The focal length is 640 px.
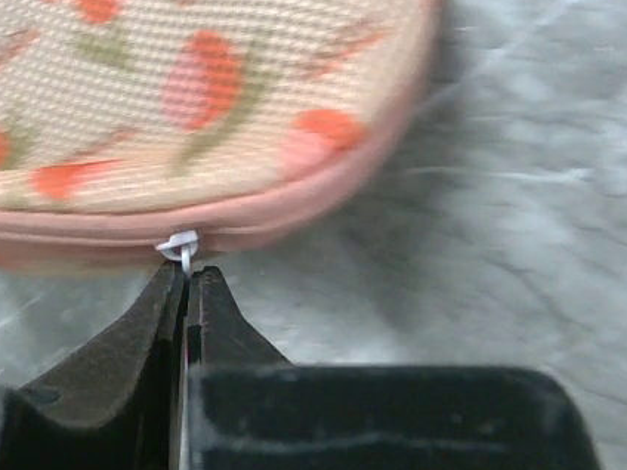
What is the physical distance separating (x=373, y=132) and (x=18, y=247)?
8.7 cm

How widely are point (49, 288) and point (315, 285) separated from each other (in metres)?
0.11

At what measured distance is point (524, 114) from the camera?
0.18 m

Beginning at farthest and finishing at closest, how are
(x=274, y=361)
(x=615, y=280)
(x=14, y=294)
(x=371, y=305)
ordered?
(x=14, y=294)
(x=371, y=305)
(x=615, y=280)
(x=274, y=361)

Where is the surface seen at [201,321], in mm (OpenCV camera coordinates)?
(-18, 14, 102)

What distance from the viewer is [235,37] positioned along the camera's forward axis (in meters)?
0.16

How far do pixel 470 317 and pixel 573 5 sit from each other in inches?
3.38

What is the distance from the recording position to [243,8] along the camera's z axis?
15.6cm

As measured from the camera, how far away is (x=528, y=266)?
0.18 m

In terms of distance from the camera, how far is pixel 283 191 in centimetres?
13.5

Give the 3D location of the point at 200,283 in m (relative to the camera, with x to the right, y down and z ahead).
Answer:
(-0.023, 0.009, 0.125)

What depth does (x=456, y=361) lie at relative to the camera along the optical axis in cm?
18.3

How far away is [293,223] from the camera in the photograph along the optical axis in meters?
0.14

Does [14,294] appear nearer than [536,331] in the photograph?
No

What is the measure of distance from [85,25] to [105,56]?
0.040ft

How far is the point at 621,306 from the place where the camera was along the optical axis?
0.17 meters

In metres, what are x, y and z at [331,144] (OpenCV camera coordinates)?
(0.004, -0.020, 0.140)

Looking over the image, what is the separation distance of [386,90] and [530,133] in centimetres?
5.0

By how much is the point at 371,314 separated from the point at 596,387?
0.06 metres

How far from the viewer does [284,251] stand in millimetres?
204

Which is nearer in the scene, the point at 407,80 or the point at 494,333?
the point at 407,80

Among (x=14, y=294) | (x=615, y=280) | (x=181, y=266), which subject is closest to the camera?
(x=181, y=266)
